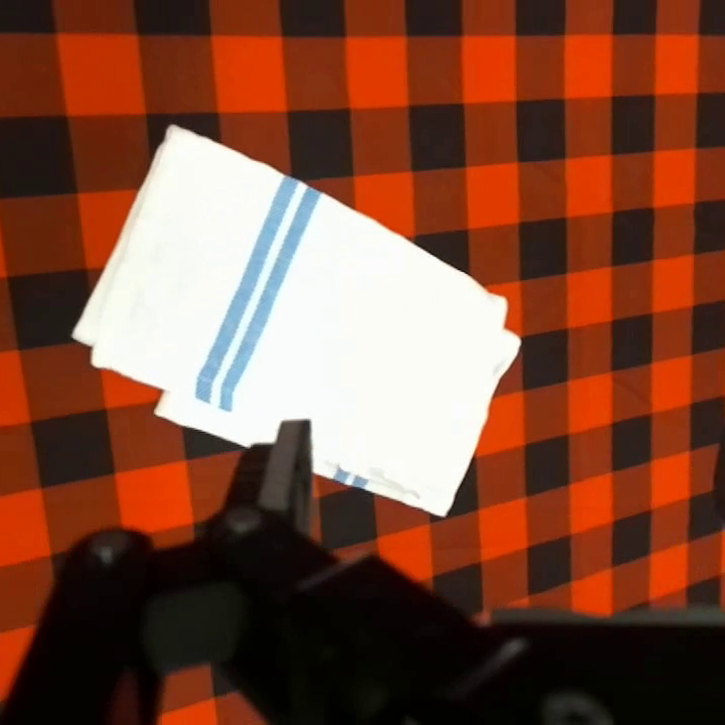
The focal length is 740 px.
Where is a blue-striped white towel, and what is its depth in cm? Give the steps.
Location: (351, 321)
Endpoints: (115, 245), (487, 417)
Span in the image = sqrt((487 - 115)^2 + (417 - 245)^2) = 410 px
Physical span ≈ 26.4 cm
Depth = focal length * physical span / span in the image = 740 * 26.4 / 410 = 47.6 cm
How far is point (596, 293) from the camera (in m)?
0.539
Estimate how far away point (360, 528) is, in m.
0.492
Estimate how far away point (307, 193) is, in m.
0.440
